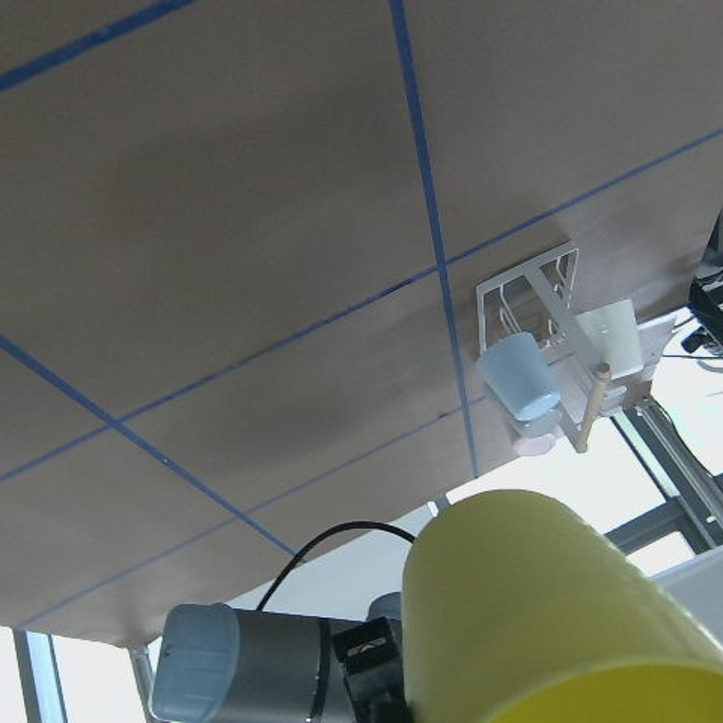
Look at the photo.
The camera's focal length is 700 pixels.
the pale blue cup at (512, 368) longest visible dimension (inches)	3.9
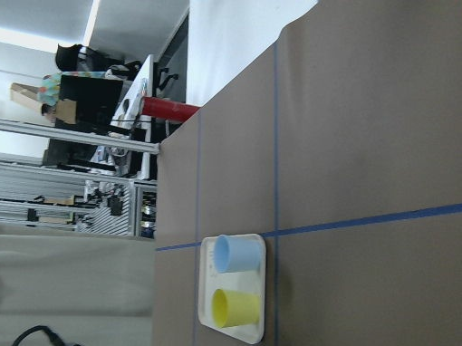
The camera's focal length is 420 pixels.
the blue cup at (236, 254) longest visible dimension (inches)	3.8
